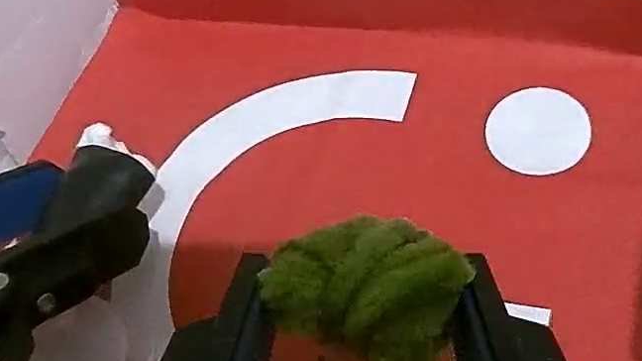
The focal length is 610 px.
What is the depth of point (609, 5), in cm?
17.8
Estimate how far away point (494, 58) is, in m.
0.200
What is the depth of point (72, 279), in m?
0.125
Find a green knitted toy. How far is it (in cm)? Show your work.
Position in the image: (371, 287)
Edges: (285, 243), (445, 327)
Size in the image = sqrt((445 - 285)**2 + (327 - 243)**2) = 181 px
Actual size ~ 3.3 cm
Depth = focal length * actual size / size in the image = 610 * 3.3 / 181 = 11.1 cm
